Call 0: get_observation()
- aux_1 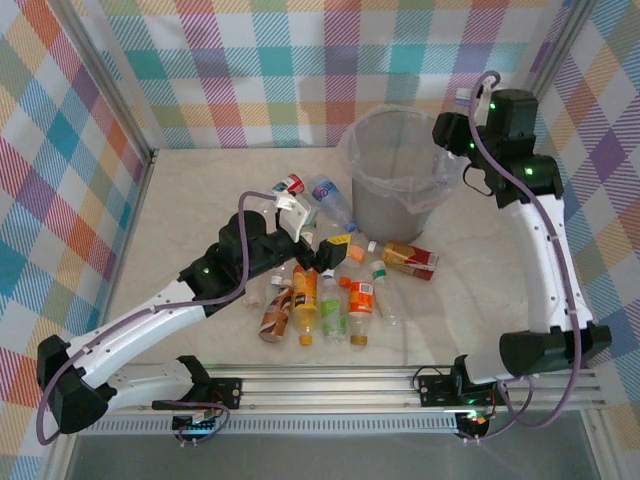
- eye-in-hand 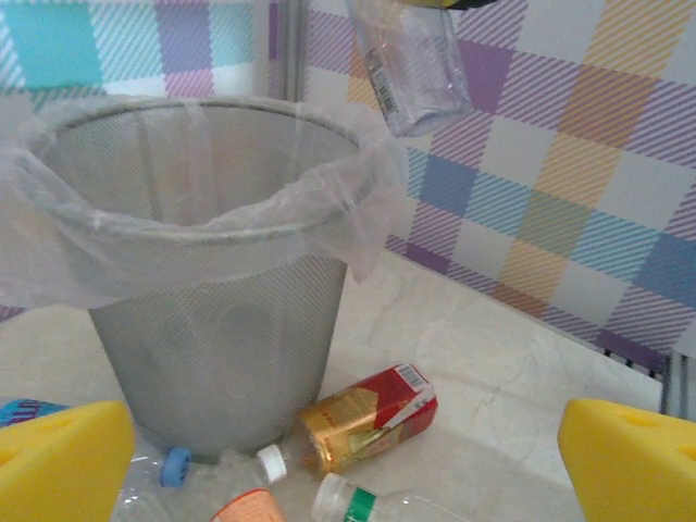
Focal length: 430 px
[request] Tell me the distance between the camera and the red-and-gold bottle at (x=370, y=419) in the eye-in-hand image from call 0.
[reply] The camera is 401 millimeters from the red-and-gold bottle at (x=370, y=419) in the eye-in-hand image from call 0.
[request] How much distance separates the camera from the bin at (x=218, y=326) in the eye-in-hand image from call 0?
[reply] 306 millimeters, roughly.
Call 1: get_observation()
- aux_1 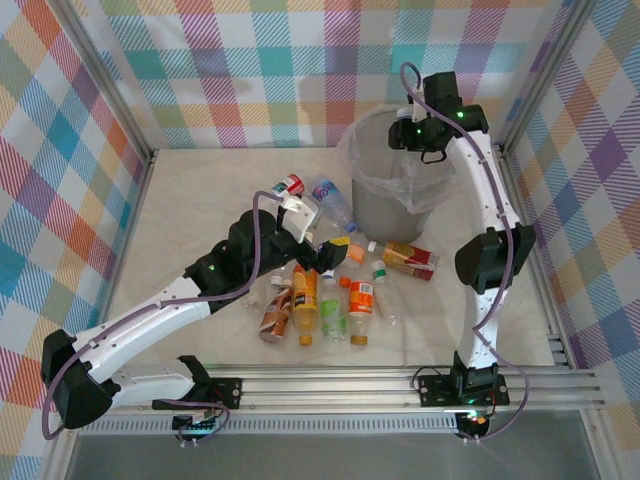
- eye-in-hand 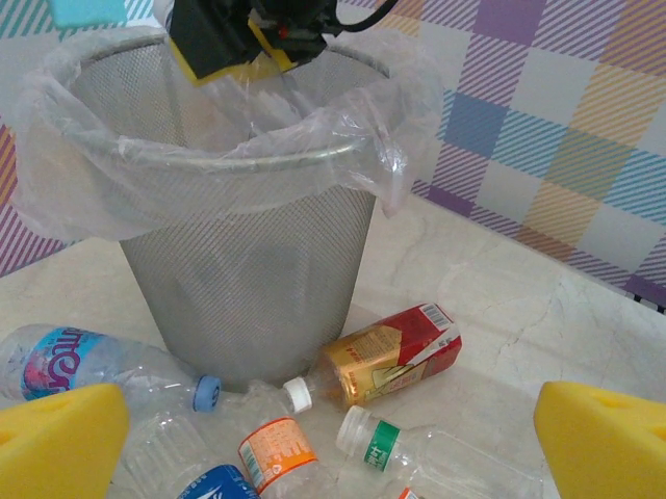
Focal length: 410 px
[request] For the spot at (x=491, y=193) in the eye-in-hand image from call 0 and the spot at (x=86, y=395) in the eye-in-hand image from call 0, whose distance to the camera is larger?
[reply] It's the spot at (x=491, y=193) in the eye-in-hand image from call 0.
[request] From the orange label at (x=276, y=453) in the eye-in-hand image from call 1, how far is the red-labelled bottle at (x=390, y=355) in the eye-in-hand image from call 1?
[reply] Just about 136 millimeters.
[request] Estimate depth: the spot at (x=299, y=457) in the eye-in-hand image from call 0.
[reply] Looks like 397 millimeters.
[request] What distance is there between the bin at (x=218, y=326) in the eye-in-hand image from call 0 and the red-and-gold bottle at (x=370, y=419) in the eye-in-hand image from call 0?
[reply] roughly 181 millimeters
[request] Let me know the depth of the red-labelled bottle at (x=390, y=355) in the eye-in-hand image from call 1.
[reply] 387 millimeters.
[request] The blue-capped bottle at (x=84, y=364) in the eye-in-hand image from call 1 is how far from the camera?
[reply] The blue-capped bottle at (x=84, y=364) in the eye-in-hand image from call 1 sits about 354 millimeters away.
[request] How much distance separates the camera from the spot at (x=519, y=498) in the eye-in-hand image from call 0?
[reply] Close to 416 millimeters.
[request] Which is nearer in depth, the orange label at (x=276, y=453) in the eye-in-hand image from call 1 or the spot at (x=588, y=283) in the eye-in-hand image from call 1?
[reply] Pretty sure it's the orange label at (x=276, y=453) in the eye-in-hand image from call 1.
